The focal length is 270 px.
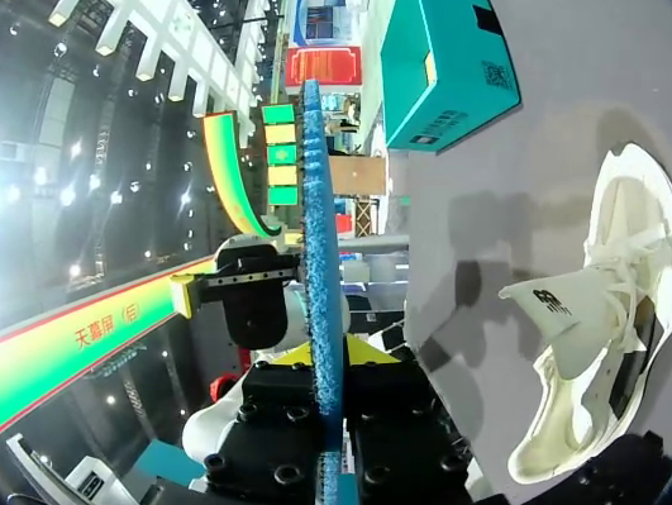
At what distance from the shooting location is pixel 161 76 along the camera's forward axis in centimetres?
430.5

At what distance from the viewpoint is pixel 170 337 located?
18.759 ft

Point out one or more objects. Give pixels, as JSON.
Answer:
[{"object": "shoe", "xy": [614, 328]}, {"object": "insole", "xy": [320, 263]}]

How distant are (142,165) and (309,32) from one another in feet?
18.79

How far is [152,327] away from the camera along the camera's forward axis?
197.23 inches

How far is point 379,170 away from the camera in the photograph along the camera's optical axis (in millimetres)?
4292

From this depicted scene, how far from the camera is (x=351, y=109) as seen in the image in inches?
254.11

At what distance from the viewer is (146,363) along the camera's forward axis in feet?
15.56

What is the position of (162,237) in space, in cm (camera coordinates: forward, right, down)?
(548.4, -415.4, -31.8)

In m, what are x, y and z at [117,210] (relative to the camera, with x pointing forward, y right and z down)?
(4.011, -4.379, -0.771)

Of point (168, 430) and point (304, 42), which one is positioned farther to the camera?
point (304, 42)

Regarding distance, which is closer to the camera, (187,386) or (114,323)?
(114,323)

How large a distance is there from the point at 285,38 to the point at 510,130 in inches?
361.00

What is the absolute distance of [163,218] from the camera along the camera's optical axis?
5.48 meters

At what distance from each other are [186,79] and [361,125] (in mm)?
4863

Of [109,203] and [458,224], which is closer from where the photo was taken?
[458,224]

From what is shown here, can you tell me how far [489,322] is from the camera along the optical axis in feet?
1.33

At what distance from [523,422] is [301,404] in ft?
1.28
